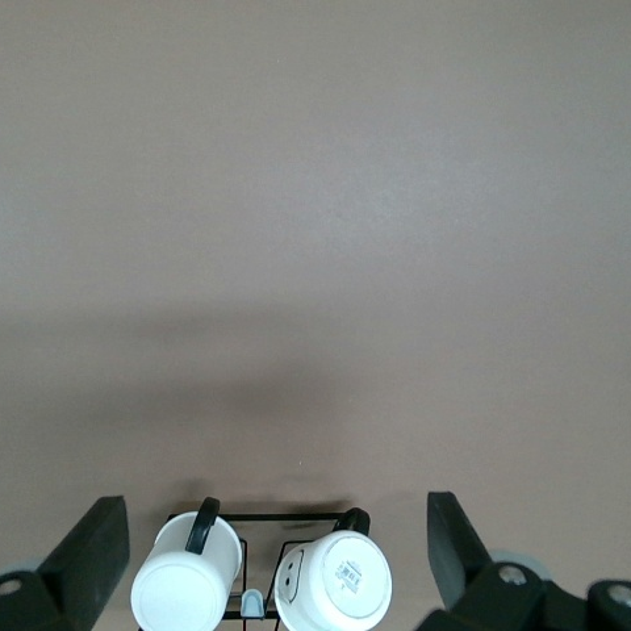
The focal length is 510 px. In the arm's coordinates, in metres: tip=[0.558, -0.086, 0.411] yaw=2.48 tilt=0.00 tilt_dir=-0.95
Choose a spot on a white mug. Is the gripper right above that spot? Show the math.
White mug: pixel (333, 579)
Going straight down, the gripper lands at: (300, 328)
Gap right in the picture ≈ 0.029 m
Gap up in the picture ≈ -0.208 m
Picture right, in the arm's axes = (cos(yaw), sin(yaw)) = (cos(2.48), sin(2.48)) = (-0.789, 0.614)
Picture up, in the arm's axes = (-sin(yaw), cos(yaw)) = (-0.614, -0.789)
Move = gap right · picture right + gap up · picture up = 0.029 · (-0.789, 0.614) + (-0.208) · (-0.614, -0.789) = (0.105, 0.182) m
Target = tip + move = (0.558, -0.086) + (0.105, 0.182) = (0.663, 0.096) m
Length of the move = √(0.105² + 0.182²) = 0.210 m
Lined up (within 0.02 m)? 0.210 ≥ 0.02, so no
